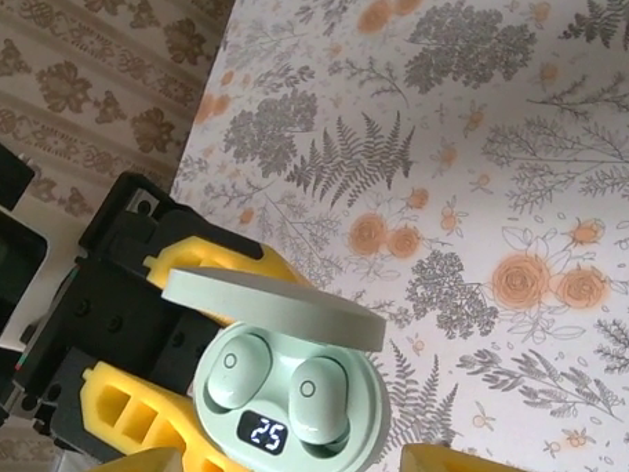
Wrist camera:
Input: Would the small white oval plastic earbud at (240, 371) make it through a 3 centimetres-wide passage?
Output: yes
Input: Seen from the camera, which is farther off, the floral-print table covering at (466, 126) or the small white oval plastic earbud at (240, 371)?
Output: the floral-print table covering
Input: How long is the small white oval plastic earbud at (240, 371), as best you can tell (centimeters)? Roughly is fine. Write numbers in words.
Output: two centimetres
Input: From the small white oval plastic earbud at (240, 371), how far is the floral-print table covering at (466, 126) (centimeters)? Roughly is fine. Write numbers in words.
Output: thirty-seven centimetres
